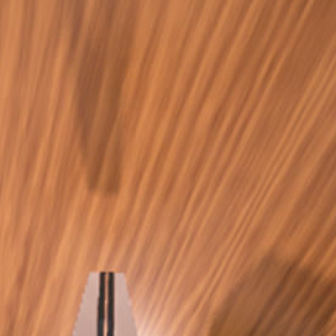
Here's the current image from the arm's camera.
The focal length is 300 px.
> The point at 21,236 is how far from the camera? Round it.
About 10 centimeters
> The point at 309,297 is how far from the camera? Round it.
About 13 centimeters
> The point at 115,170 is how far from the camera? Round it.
About 10 centimeters
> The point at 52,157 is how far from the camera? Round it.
About 10 centimeters
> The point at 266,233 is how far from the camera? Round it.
About 12 centimeters
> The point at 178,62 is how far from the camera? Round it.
About 10 centimeters
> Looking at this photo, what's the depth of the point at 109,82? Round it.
About 9 centimeters
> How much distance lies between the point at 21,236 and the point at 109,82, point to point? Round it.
About 7 centimeters
